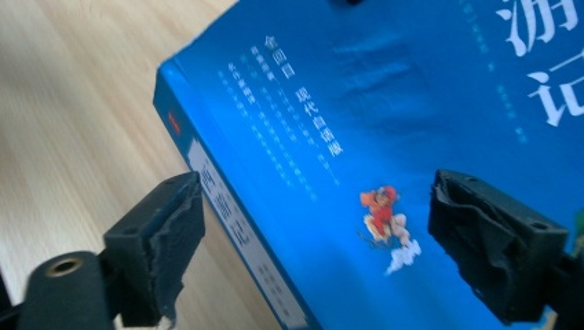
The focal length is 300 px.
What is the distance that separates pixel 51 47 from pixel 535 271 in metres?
0.344

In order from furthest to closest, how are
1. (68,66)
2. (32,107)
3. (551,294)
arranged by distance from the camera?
(68,66)
(32,107)
(551,294)

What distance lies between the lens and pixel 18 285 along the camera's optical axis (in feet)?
0.459

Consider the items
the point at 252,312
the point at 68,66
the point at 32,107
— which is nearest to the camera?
the point at 252,312

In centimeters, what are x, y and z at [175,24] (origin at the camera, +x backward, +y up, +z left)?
(-32.8, 15.5, 12.8)

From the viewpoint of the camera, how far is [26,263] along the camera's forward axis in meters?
0.149

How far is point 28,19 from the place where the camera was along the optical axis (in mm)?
271

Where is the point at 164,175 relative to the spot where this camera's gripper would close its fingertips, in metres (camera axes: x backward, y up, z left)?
(-0.087, -0.001, 0.094)

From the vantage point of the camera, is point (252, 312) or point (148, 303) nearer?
point (148, 303)

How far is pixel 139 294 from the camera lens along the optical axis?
63mm

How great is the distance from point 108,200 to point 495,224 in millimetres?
193

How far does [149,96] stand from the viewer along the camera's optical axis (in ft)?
0.801

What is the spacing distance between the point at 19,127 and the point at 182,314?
0.167m

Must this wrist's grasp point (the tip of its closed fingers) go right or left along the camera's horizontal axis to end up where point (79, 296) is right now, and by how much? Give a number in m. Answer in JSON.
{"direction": "left", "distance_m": 0.044}

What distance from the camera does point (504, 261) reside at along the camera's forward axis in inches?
2.55

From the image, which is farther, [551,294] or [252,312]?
[252,312]

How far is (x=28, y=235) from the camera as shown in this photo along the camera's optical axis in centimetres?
15.7

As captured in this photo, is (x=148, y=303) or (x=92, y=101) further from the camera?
(x=92, y=101)

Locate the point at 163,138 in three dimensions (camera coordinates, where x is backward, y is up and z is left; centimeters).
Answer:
(-22.0, 2.0, 9.4)

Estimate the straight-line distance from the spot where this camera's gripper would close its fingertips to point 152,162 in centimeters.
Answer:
13.8

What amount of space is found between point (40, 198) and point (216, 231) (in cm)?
10.2

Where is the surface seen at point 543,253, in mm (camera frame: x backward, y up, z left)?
(-59, -18, -50)

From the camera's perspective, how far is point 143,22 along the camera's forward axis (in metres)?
0.314

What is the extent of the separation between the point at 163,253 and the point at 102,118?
0.639ft

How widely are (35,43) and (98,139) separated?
129 mm

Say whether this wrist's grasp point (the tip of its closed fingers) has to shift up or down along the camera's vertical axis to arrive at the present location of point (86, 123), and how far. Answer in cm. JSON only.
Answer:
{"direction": "up", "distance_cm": 3.6}

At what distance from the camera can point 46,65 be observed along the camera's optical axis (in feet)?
0.785
